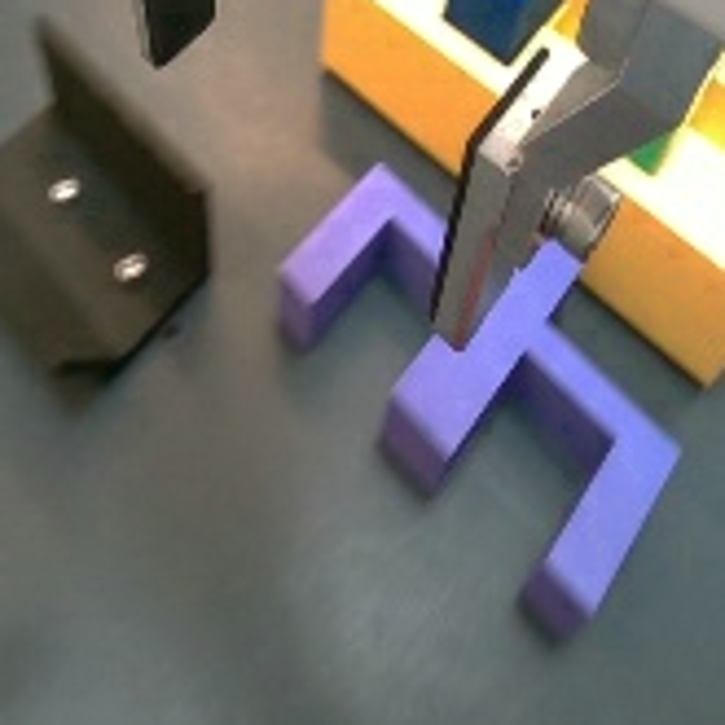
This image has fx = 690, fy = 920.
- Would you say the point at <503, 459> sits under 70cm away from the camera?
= Yes.
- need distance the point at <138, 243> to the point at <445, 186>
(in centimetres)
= 16.0
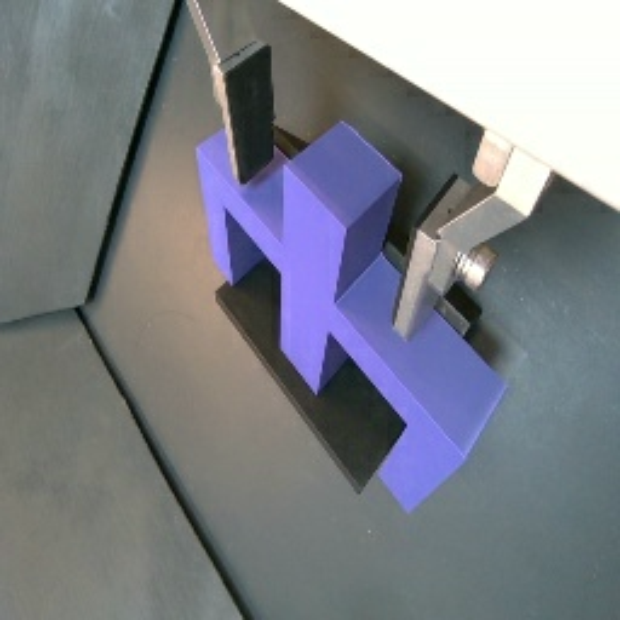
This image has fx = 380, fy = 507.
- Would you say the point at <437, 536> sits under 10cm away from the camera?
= No.
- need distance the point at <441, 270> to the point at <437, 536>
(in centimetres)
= 14.5
